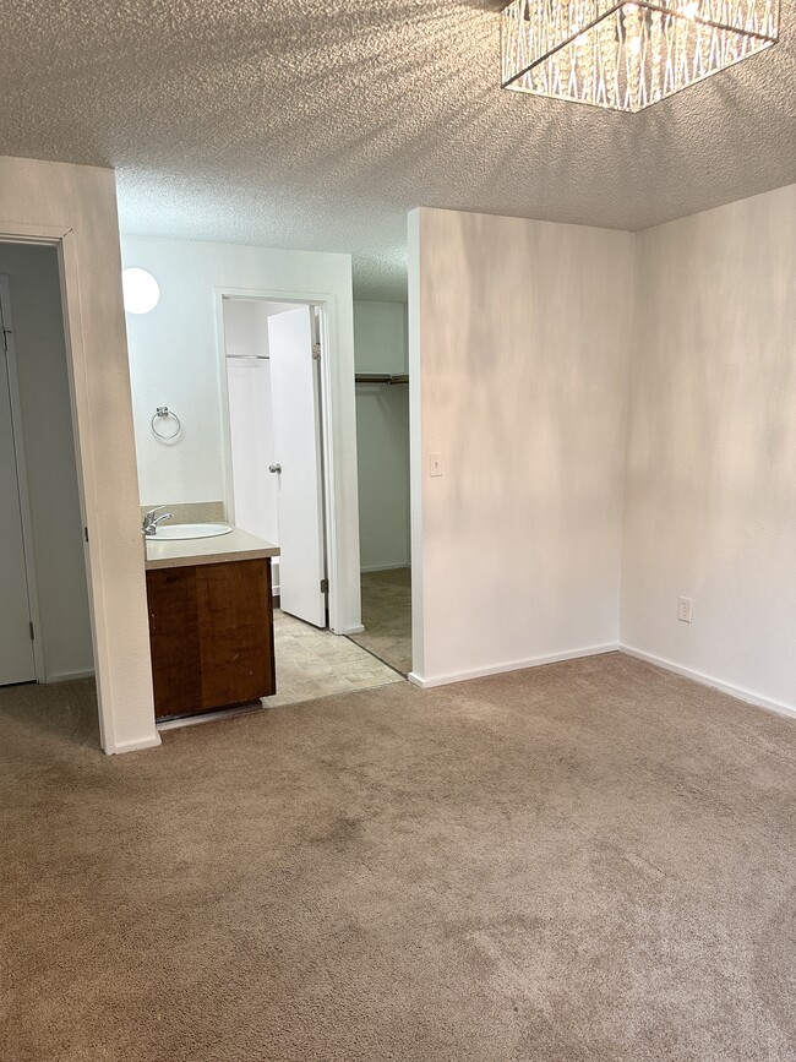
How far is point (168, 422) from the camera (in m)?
3.949
